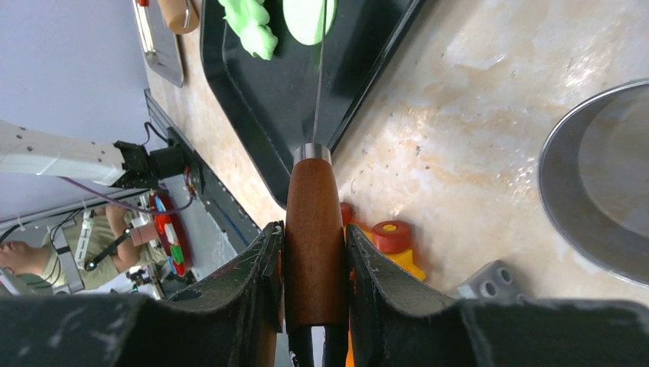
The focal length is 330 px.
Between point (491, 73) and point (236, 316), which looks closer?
point (236, 316)

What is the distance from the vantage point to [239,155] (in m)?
0.470

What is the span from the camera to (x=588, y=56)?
0.431 ft

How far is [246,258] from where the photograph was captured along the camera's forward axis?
0.331 feet

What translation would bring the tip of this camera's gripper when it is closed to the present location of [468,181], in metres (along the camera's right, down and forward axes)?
(0.088, -0.023, 0.043)

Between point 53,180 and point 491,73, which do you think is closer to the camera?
point 491,73

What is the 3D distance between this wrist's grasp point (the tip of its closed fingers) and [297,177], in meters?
0.026

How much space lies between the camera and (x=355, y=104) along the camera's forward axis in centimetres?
22.2

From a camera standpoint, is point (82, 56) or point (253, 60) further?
point (82, 56)

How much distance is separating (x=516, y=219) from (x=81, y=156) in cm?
60.7

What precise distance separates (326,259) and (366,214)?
15.8 cm

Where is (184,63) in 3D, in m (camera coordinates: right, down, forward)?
(-0.232, -0.203, 0.544)

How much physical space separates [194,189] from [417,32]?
62.7 centimetres

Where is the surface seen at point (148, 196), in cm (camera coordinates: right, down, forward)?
(-60.8, 3.8, 113.2)

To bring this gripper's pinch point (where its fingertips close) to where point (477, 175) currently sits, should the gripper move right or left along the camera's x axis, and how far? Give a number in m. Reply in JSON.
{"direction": "right", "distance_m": 0.090}

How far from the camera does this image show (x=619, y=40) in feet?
0.404

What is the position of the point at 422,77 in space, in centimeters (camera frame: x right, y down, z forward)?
(5.8, -6.4, 19.6)

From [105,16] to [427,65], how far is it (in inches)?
33.49

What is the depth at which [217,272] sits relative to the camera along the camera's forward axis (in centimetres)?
9.1

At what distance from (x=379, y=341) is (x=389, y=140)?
17.4cm

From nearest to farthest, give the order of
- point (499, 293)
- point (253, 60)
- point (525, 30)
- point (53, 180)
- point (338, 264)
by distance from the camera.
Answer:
point (338, 264)
point (525, 30)
point (499, 293)
point (253, 60)
point (53, 180)

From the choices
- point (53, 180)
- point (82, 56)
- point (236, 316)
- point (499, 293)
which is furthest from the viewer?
point (53, 180)

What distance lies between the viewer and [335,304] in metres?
0.114

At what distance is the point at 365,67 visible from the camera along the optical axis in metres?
0.228

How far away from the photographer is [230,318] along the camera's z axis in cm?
6.5

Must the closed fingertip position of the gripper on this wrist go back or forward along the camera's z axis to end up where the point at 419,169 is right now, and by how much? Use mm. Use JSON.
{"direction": "forward", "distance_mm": 69}

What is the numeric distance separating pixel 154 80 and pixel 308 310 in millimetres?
796
